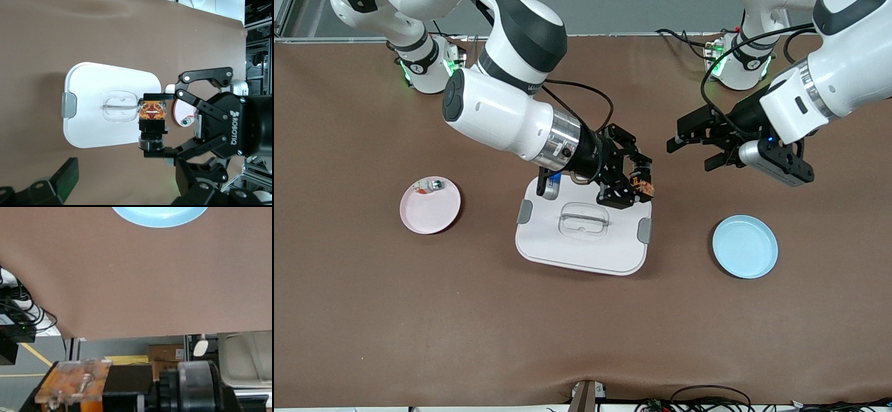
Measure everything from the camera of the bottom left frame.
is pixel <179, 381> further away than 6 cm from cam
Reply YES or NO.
YES
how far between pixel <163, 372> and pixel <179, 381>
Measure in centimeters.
0.9
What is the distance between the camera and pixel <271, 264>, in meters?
0.883
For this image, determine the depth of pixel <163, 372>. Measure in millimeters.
143
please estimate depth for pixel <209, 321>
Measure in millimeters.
1220
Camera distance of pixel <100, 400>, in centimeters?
12.9
